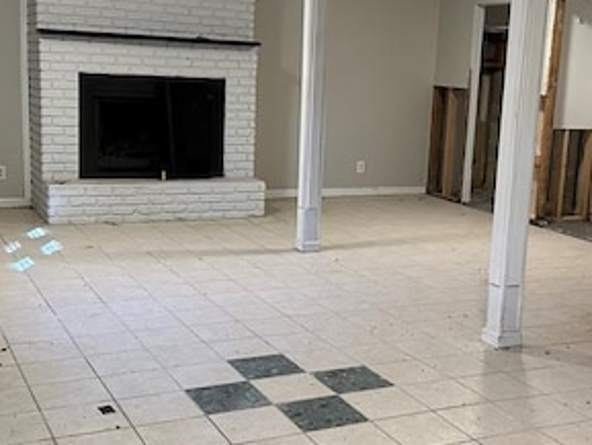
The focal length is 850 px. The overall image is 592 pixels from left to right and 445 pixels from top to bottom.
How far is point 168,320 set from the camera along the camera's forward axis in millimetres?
4633

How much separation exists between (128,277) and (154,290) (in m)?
0.34

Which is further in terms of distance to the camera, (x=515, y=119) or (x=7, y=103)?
(x=7, y=103)

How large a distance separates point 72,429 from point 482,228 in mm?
5065

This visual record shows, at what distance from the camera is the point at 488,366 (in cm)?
413

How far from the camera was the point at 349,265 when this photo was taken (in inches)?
239

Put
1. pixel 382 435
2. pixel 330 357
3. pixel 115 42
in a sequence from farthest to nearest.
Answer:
pixel 115 42 → pixel 330 357 → pixel 382 435

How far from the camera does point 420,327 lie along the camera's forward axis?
4.70 metres

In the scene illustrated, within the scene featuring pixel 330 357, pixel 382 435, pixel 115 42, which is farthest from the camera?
pixel 115 42

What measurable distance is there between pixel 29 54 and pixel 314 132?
276cm

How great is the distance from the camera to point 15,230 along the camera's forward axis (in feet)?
22.2

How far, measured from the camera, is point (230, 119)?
306 inches

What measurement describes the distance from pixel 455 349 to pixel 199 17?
4420mm

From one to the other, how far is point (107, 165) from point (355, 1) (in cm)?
314

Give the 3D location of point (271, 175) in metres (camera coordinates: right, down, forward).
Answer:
(-0.25, -0.49, 8.75)

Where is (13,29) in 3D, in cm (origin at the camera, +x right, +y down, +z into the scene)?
(-244, -167, 737)

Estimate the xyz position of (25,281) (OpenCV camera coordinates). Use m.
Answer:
(-1.66, 0.36, 5.28)

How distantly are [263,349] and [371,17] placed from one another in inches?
212

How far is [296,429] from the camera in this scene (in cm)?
335

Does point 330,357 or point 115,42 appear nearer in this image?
point 330,357

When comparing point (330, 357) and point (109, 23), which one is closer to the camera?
point (330, 357)

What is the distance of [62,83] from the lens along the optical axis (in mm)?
7089

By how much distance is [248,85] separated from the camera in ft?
25.5
